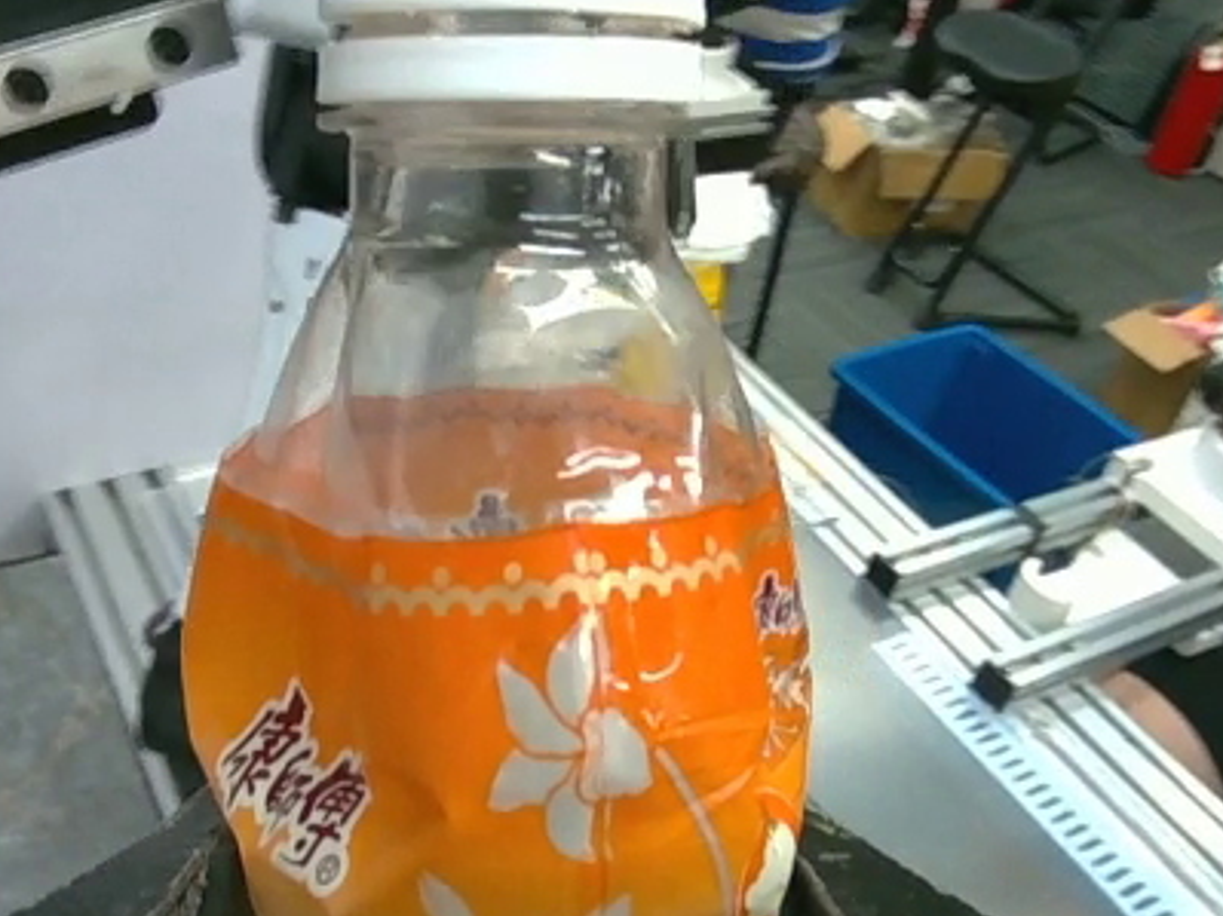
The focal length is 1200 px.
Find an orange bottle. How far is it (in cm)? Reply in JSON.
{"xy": [504, 696], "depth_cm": 8.1}
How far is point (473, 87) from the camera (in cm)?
8.6
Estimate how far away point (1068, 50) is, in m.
2.451
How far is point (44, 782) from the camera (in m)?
0.652
